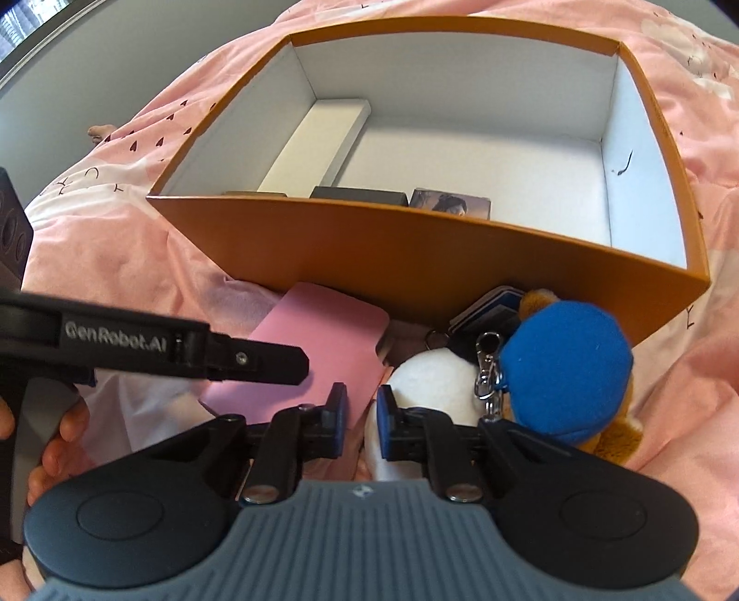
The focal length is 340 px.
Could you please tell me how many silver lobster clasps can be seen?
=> Just one clasp
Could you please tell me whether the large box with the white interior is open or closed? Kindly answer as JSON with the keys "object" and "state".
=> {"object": "large box with white interior", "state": "open"}
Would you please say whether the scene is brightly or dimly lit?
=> Brightly lit
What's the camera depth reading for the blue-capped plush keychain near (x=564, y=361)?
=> 9.3 centimeters
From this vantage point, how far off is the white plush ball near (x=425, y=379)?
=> 15.0 centimeters
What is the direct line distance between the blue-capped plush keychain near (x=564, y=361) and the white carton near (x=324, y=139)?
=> 27.3 centimeters
